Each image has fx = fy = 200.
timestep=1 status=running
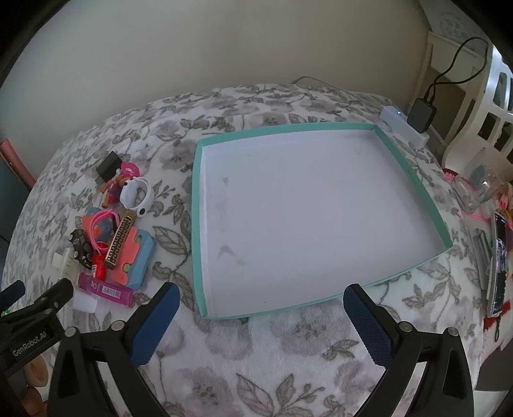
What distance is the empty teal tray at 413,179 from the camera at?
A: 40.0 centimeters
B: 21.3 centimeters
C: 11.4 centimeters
B
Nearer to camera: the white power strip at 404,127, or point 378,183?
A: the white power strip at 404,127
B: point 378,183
B
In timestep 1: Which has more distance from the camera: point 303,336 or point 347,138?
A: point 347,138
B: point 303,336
A
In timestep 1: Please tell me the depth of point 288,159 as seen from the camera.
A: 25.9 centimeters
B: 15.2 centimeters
A
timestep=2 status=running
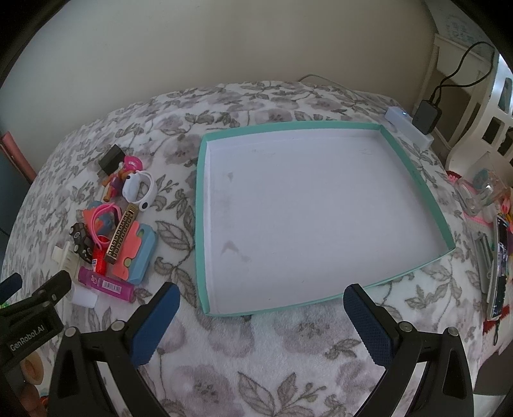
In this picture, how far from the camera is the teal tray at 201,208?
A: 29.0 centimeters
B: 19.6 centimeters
B
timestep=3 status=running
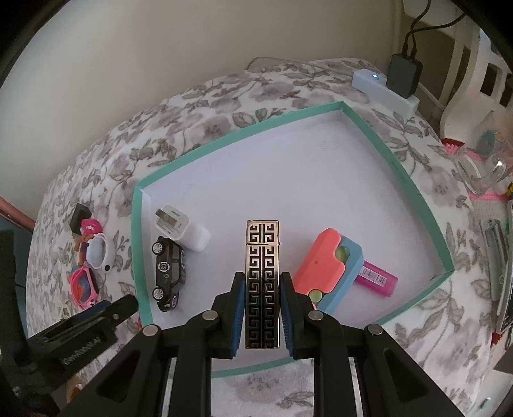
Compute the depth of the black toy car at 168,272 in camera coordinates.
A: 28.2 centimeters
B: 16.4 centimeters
B
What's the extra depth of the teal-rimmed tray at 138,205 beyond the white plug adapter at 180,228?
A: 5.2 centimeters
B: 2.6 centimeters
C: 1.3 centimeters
A
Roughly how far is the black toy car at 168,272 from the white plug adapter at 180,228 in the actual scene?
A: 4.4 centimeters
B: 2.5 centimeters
A
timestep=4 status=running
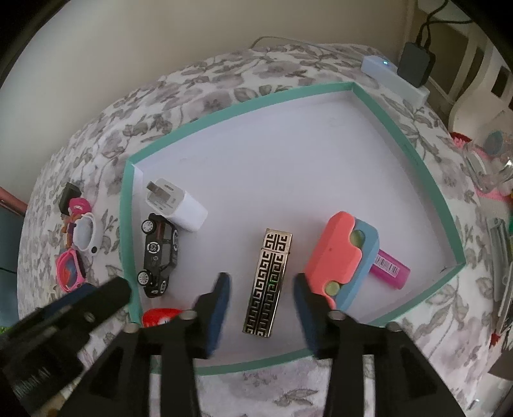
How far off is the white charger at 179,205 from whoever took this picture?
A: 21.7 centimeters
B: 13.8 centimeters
B
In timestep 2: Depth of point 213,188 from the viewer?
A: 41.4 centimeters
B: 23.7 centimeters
B
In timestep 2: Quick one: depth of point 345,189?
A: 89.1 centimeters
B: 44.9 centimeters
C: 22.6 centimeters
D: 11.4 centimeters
C
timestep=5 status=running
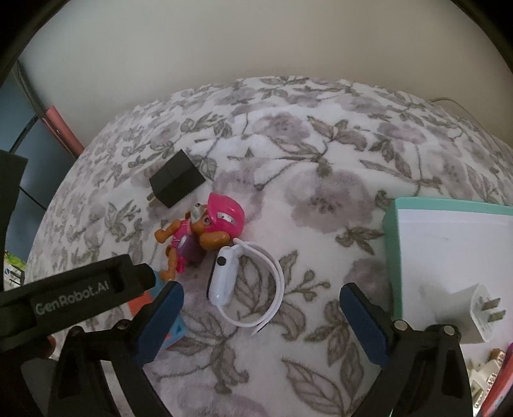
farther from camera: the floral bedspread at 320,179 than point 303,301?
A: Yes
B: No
A
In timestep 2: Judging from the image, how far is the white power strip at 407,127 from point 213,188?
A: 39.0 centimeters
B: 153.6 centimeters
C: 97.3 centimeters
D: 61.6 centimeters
A
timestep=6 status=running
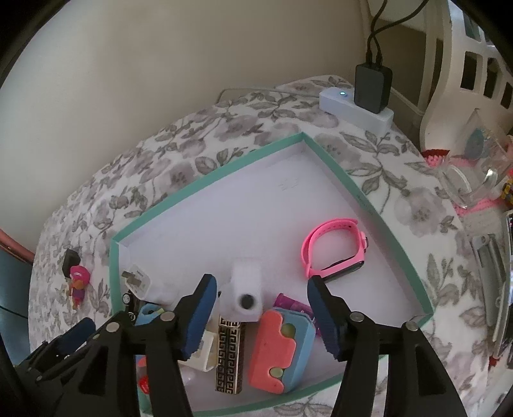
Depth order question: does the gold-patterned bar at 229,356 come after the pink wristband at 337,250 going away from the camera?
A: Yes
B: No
B
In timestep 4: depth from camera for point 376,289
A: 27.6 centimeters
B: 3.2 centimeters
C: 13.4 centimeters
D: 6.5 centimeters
C
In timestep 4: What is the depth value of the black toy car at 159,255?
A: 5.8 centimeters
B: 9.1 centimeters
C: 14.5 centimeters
C
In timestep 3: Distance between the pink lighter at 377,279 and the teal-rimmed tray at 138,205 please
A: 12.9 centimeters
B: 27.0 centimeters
B
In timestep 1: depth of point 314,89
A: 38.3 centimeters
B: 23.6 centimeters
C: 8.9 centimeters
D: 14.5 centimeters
A
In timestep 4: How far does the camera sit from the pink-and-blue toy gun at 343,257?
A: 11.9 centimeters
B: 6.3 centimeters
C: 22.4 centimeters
A
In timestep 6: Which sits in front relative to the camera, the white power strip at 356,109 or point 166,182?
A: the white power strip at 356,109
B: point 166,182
A
